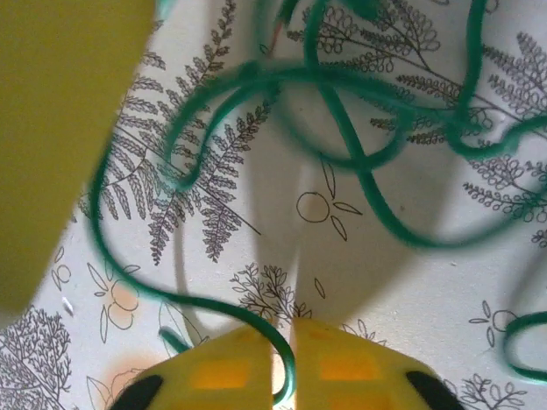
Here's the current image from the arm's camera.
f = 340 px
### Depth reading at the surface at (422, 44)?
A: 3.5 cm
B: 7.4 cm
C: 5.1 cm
B

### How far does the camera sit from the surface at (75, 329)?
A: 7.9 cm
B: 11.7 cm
B

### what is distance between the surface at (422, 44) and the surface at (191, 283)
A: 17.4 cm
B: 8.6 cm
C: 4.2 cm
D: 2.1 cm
B

